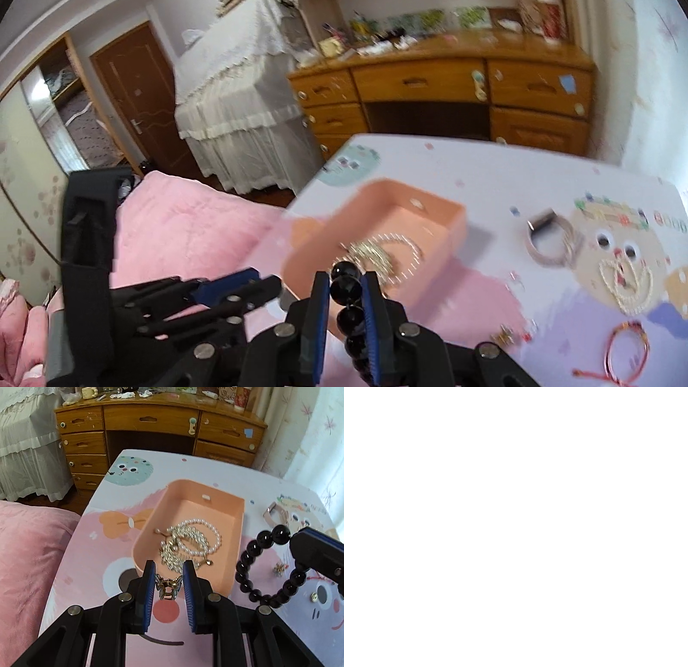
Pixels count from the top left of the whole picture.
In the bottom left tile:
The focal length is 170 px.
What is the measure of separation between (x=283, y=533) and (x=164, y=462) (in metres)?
0.340

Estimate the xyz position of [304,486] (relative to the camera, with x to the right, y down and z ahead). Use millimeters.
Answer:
(493, -148, 461)

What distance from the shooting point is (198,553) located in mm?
241

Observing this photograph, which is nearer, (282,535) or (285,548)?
(282,535)

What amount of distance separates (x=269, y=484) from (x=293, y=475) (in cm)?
21.3

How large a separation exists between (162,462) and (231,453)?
1.847 feet

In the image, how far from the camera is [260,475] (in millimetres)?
407

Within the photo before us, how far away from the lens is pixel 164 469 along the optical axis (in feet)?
1.212

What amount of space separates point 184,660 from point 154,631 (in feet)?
0.174

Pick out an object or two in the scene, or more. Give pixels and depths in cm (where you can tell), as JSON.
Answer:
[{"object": "pearl necklace", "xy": [210, 535]}, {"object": "pink tray", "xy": [237, 524]}, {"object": "small gold butterfly hair clip", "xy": [167, 587], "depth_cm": 12.1}, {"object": "gold charm", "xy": [314, 597]}, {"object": "small brooch", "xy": [279, 569], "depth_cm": 22.8}, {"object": "wooden desk", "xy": [156, 420], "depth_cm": 69.1}]

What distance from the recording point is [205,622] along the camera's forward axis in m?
0.068

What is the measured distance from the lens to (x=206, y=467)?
1.284 ft

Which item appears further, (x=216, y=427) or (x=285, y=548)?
(x=216, y=427)

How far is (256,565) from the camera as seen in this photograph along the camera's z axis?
0.242 m

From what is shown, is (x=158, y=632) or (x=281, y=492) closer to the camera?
(x=158, y=632)

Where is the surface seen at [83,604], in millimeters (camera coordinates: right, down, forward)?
(-117, 104, 183)

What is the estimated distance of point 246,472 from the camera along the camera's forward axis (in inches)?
15.96

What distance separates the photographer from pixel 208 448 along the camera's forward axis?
2.560 feet
